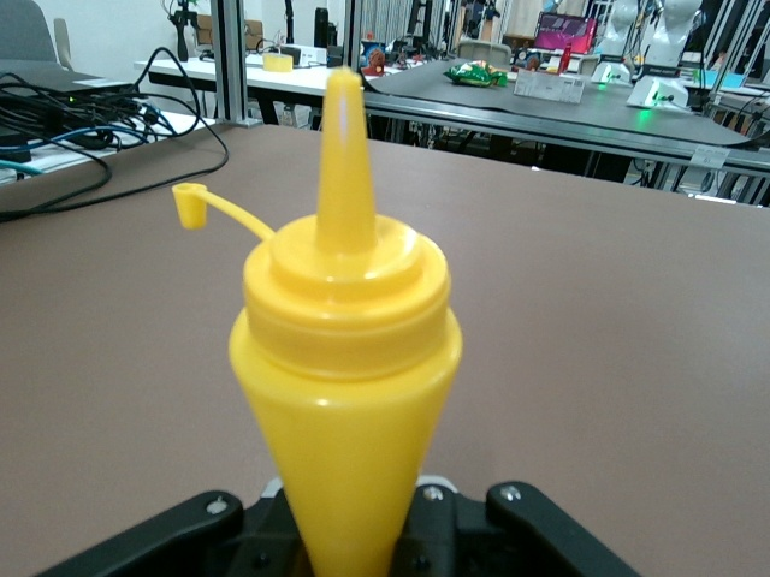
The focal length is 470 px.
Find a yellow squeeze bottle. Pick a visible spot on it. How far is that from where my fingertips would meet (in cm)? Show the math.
Where the fingertips would meet: at (357, 459), depth ~ 16.4 cm
Yellow squeeze bottle: at (345, 341), depth ~ 6.7 cm
Forward = object depth - fingertip depth = 6.7 - 16.4 = -9.7 cm
Right of the fingertips ~ 0.5 cm
Down from the fingertips ~ -5.2 cm
Straight-line distance = sqrt(forward**2 + right**2 + down**2) = sqrt((-9.7)**2 + 0.5**2 + (-5.2)**2) = 11.0 cm
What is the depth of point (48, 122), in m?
0.596
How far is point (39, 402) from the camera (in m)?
0.240
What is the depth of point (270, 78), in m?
1.439
